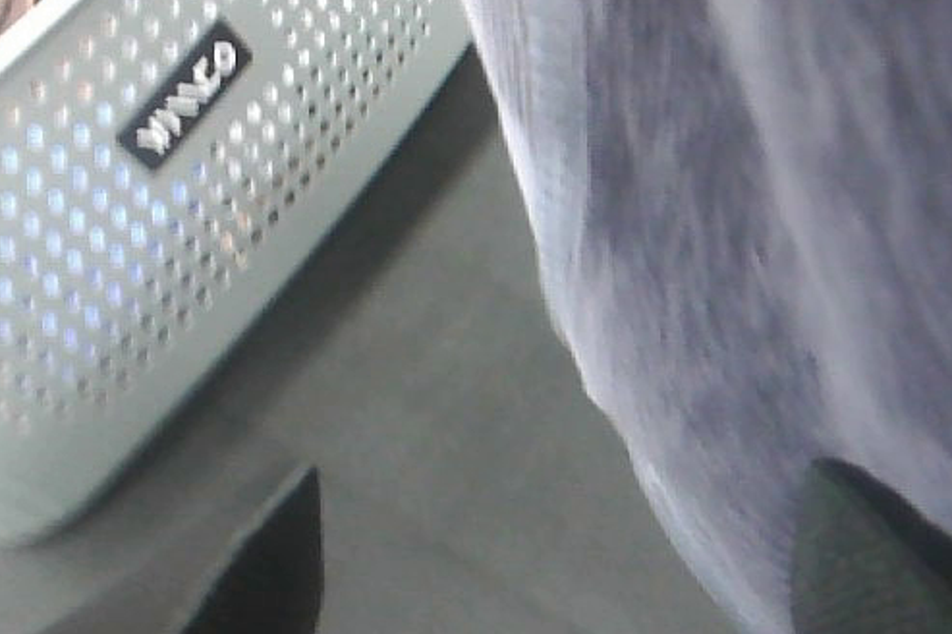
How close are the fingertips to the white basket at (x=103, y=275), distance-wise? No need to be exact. Something like 27 cm.
